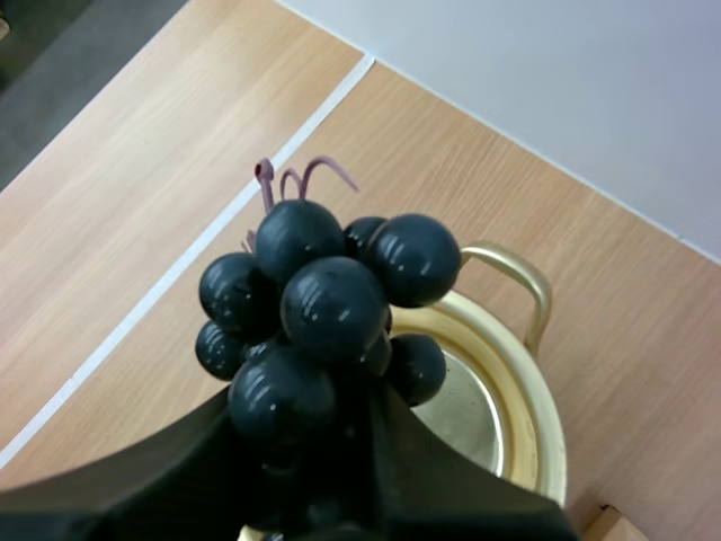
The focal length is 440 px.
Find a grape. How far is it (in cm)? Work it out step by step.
Pixel: (326, 306)
Opposite edges: (291, 279), (377, 337)
Size in the image = √((377 − 291)² + (337 − 279)²) = 104 px
Real size ≈ 2.3 cm
Depth = focal length × real size / size in the image = 440 × 2.3 / 104 = 9.7 cm
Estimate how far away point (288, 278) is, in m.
0.107
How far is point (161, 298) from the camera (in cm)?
34.4
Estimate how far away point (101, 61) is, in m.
1.315
